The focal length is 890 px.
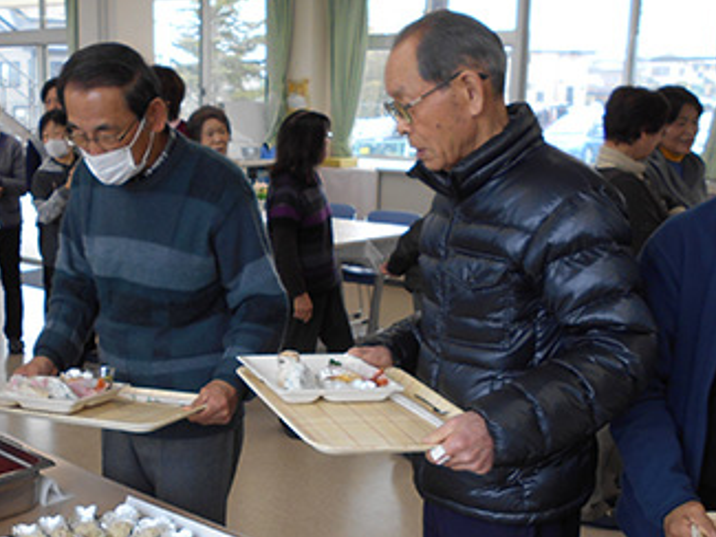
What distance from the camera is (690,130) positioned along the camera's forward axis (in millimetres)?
3668

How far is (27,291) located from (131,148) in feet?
18.0

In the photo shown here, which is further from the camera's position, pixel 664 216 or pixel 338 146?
pixel 338 146

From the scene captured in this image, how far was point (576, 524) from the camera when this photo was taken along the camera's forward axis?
1.54 metres

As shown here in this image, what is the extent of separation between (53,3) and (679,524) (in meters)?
8.04

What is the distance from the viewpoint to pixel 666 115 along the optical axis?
3235 millimetres

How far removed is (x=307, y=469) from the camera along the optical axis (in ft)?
11.8

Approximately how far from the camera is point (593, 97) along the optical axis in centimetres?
760

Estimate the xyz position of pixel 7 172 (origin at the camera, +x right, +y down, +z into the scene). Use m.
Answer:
(-1.97, -0.54, 4.90)

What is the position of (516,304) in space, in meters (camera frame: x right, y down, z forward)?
(0.24, 0.06, 1.38)

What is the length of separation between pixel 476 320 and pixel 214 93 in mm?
7599

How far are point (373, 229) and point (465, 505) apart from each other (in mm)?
3747

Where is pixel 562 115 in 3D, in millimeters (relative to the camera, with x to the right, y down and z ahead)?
(1698, -1274, 7778)

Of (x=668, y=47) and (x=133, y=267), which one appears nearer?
(x=133, y=267)

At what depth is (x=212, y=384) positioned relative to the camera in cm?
166

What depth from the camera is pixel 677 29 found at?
710cm

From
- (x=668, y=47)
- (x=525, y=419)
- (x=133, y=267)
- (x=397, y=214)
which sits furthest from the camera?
(x=668, y=47)

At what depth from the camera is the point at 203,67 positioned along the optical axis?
8512mm

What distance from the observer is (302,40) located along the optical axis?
8.76 metres

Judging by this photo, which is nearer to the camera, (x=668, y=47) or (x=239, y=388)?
(x=239, y=388)

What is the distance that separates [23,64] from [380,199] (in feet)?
12.2

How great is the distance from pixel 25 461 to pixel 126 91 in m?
0.73

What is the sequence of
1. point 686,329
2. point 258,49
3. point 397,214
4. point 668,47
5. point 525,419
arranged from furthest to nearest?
1. point 258,49
2. point 668,47
3. point 397,214
4. point 686,329
5. point 525,419
